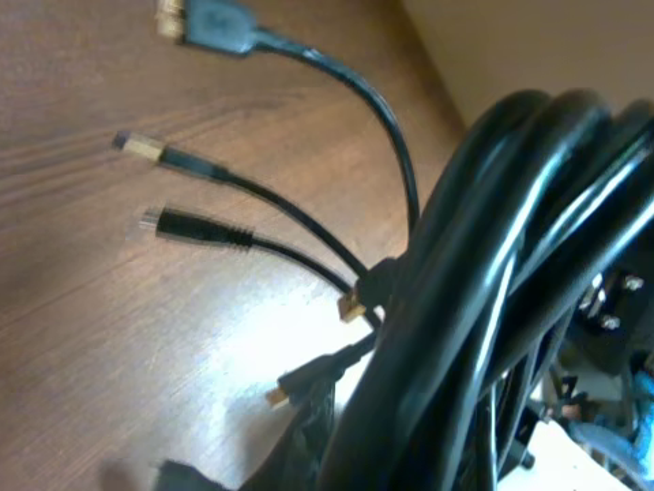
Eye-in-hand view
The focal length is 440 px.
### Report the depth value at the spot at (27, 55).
I'd estimate 13.7 inches.

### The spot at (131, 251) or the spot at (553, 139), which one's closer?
The closer one is the spot at (553, 139).

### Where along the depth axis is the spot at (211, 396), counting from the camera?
Around 14.4 inches.

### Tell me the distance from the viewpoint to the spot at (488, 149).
I'd say 2.7 inches.

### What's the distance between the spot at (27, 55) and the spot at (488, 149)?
It comes to 15.5 inches.

